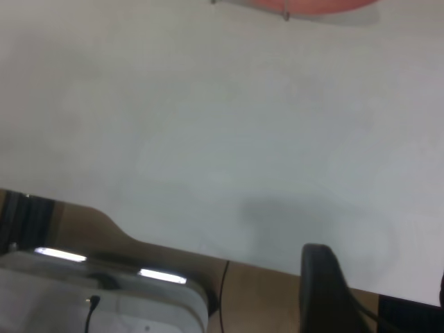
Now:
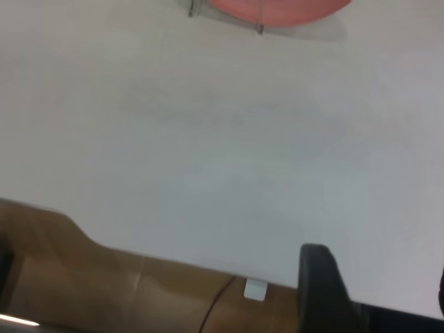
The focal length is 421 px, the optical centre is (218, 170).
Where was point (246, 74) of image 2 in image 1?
[271, 67]
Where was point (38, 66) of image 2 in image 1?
[66, 65]
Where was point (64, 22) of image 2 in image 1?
[86, 15]
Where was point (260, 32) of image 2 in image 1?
[286, 19]
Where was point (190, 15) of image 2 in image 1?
[213, 2]
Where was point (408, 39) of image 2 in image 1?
out of view
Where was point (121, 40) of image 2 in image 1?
[144, 34]
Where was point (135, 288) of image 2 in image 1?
hidden
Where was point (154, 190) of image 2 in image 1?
[181, 189]
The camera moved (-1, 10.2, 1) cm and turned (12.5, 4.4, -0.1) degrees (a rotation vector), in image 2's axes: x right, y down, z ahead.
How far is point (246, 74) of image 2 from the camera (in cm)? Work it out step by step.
In image 1: (271, 67)
Lens distortion: small
Corrected for the turn = (271, 67) rotated by (-12.5, -4.4, 0.1) degrees = (237, 161)
Disparity in y = 161 − 74 = 87 px
Pixels from centre = 161 − 170 = -9 px
Depth = (focal length × move down − pixels from centre × move ahead) / disparity = (421 × 10.2 − (-9) × 1) / 87 = (4294.2 − (-9)) / 87 = 4303.2 / 87 = 49.5 cm
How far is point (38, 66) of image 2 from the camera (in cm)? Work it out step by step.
In image 1: (66, 65)
Lens distortion: small
Corrected for the turn = (66, 65) rotated by (-12.5, -4.4, 0.1) degrees = (34, 157)
Disparity in y = 157 − 66 = 91 px
Pixels from centre = 157 − 170 = -13 px
Depth = (focal length × move down − pixels from centre × move ahead) / disparity = (421 × 10.2 − (-13) × 1) / 91 = (4294.2 − (-13)) / 91 = 4307.2 / 91 = 47.3 cm
